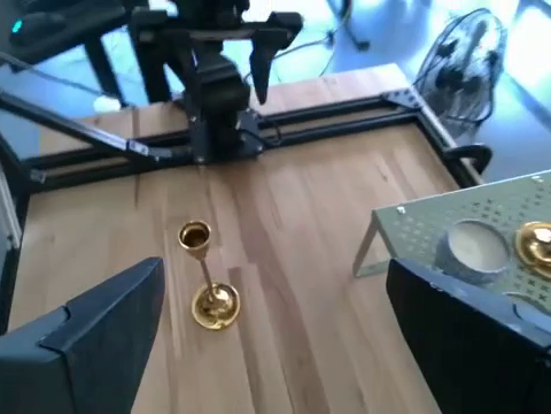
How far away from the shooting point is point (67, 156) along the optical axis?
0.66m

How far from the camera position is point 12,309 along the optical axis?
50.7cm

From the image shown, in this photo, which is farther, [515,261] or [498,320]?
[515,261]

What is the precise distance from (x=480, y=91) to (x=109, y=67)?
1637 mm

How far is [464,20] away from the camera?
1545 mm

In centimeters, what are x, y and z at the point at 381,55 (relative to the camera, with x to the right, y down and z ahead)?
(65.7, -94.1, 236.3)

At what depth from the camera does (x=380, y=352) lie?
48.7cm

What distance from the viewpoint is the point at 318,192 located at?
64.1cm

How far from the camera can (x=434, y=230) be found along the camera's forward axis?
1.367 ft

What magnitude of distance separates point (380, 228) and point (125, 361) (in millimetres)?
377

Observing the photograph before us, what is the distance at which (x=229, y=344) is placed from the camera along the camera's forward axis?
489 mm

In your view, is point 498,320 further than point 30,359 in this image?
Yes

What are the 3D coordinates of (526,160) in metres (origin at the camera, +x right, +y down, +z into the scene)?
(1.195, -0.222, 1.855)

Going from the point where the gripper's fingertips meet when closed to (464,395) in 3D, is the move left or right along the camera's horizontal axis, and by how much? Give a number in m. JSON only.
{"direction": "right", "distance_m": 0.036}

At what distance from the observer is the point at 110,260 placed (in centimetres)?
55.7

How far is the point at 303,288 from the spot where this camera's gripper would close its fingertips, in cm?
44.1

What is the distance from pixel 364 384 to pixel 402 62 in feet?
7.40

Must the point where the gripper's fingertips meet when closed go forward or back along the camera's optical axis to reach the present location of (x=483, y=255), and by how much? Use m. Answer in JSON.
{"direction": "forward", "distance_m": 0.257}

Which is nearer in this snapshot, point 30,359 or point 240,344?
point 30,359

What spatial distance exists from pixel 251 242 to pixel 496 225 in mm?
322

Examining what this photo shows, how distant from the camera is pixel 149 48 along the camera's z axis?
387 millimetres

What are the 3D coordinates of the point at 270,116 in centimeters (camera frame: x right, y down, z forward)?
(-1.1, -17.6, 72.8)

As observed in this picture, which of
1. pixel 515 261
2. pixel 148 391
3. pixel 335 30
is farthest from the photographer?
pixel 335 30

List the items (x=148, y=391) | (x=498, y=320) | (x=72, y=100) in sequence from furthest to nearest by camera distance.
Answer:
(x=72, y=100) → (x=148, y=391) → (x=498, y=320)

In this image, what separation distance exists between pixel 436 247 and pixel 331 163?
1.009 feet

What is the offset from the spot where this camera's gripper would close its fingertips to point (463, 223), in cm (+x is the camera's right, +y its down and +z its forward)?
(18.3, -0.2, 27.3)

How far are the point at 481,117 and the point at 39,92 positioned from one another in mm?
2225
